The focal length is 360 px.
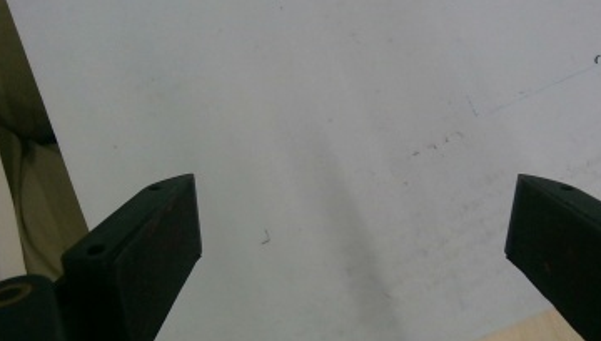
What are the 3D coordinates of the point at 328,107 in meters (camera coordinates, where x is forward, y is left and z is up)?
(0.228, -0.018, 0.039)

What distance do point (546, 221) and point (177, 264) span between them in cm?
8.7

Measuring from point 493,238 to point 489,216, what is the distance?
0.043ft

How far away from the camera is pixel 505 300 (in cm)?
21.0

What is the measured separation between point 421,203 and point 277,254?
93 mm

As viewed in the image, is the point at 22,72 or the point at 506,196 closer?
the point at 506,196

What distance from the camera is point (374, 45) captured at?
229 millimetres

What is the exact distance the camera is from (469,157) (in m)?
0.22

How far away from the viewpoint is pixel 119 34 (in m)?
0.24

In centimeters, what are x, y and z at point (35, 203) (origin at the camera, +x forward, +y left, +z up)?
(34.9, 24.6, -3.0)

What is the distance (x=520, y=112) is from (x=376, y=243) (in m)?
0.12

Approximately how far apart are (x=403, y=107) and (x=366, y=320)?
0.13 m

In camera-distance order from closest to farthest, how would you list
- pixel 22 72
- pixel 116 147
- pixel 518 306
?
pixel 518 306, pixel 116 147, pixel 22 72

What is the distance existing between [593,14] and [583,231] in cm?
22.6

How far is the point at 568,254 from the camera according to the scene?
0.248 feet

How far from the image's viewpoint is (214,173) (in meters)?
0.23

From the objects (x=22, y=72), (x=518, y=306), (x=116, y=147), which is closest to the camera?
(x=518, y=306)

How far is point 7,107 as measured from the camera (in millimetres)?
384

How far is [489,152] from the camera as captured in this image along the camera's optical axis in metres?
0.22

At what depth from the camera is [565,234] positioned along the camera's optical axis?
0.08 m

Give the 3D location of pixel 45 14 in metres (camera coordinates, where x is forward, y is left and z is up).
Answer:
(0.246, 0.167, 0.103)

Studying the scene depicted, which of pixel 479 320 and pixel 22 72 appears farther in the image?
pixel 22 72
